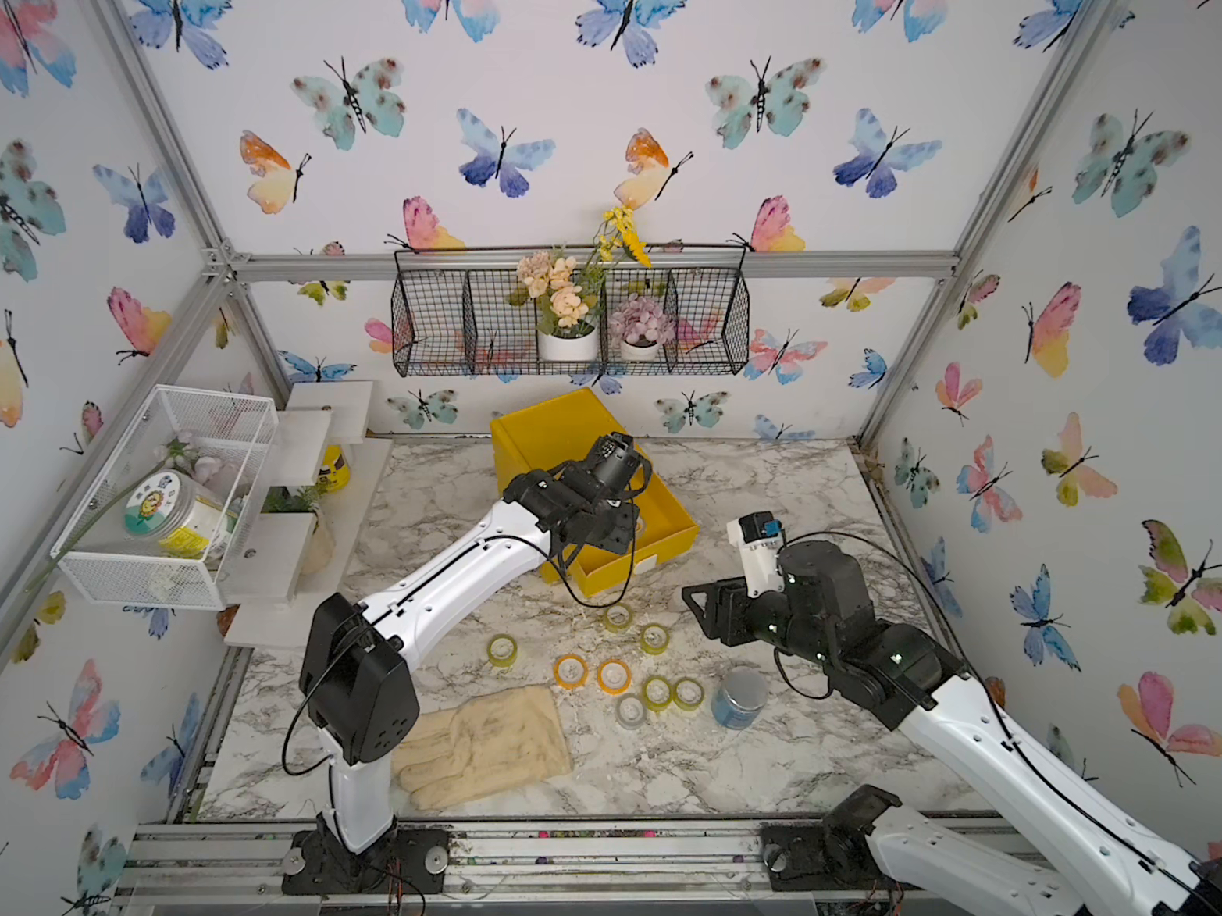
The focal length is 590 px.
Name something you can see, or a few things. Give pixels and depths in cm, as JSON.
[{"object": "aluminium base rail", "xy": [211, 860], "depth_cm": 76.6}, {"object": "green lid jar", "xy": [167, 504], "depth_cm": 63.8}, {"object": "purple flowers small pot", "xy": [639, 325], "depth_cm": 88.9}, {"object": "small green plant", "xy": [279, 498], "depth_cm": 98.8}, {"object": "yellow artificial flower stem", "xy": [618, 229], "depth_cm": 83.3}, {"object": "peach flowers white pot", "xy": [563, 294], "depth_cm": 82.2}]
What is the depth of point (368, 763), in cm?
49.7
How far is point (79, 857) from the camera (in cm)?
68.5
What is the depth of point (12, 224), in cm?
63.0
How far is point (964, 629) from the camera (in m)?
0.990
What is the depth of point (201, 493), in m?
0.674
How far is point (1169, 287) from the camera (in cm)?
63.7
